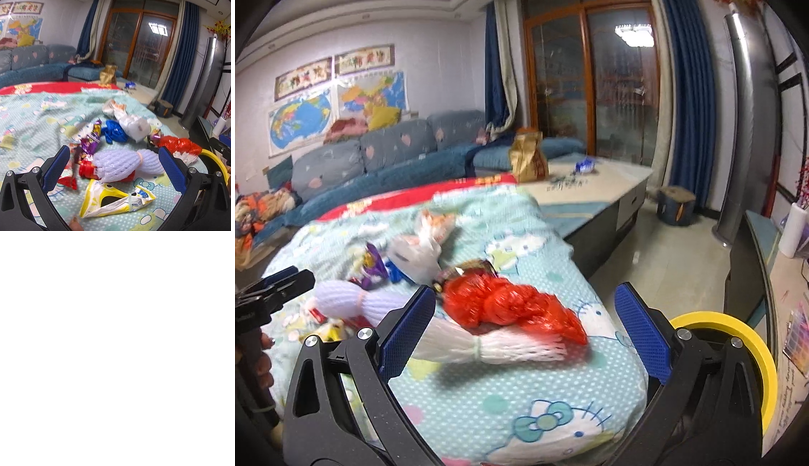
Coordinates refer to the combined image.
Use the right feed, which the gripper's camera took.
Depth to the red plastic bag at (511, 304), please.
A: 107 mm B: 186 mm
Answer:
B
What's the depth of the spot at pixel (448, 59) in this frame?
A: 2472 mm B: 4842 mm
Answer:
A
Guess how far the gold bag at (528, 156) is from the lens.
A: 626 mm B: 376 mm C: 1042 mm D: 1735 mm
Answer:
C
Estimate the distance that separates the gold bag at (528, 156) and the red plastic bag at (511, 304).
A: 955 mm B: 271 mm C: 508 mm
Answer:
A
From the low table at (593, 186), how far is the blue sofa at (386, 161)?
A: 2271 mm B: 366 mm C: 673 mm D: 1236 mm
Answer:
A
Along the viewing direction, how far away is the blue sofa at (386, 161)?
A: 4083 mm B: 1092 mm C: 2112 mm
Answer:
C
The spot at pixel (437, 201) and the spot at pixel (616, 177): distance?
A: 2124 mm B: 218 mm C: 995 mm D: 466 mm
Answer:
C
